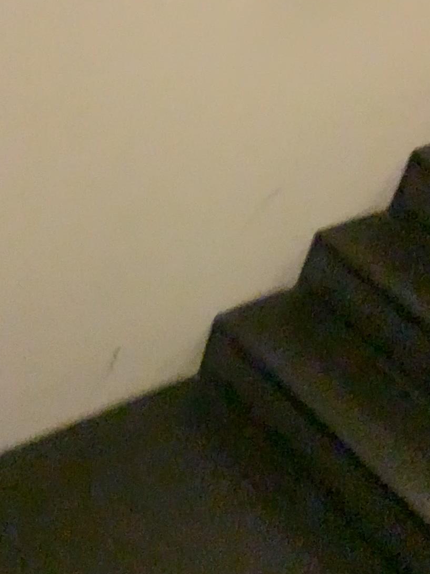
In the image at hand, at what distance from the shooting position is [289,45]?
1.49m

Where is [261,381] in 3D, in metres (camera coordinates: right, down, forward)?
(0.10, 0.21, 1.87)

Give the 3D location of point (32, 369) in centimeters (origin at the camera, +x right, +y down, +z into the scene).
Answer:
(-35, 16, 160)

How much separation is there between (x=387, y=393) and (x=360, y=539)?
31 cm

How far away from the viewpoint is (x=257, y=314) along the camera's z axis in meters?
1.95

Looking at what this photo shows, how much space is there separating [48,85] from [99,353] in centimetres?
66

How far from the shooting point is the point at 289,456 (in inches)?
71.1

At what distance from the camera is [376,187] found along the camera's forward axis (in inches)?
79.4

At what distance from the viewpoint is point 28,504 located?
1.56m

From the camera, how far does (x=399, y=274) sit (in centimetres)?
186

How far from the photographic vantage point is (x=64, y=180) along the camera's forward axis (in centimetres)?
134

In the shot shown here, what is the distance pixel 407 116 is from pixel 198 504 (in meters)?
0.97

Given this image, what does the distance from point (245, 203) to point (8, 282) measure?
542 mm

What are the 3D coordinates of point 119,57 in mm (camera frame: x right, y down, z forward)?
(-143, -344, 1257)

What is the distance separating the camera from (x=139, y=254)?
1.59 meters

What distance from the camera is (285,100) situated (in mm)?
1589
